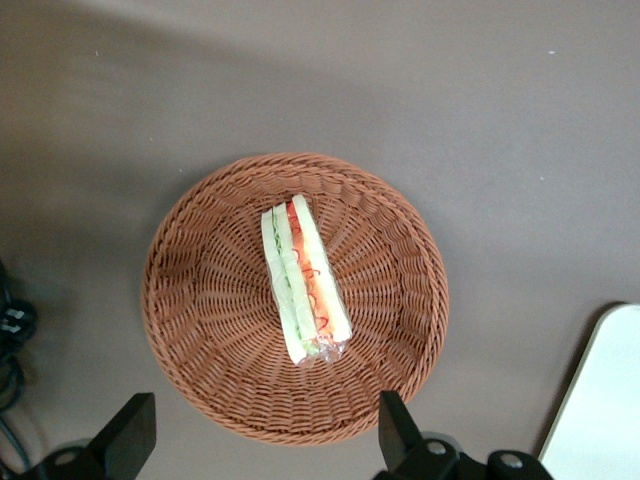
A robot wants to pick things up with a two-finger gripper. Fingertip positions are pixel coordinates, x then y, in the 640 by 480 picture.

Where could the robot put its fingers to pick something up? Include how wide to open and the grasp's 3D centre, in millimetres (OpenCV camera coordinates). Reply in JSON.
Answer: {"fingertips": [[272, 325], [349, 286]], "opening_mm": 71, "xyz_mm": [-10, 50, 317]}

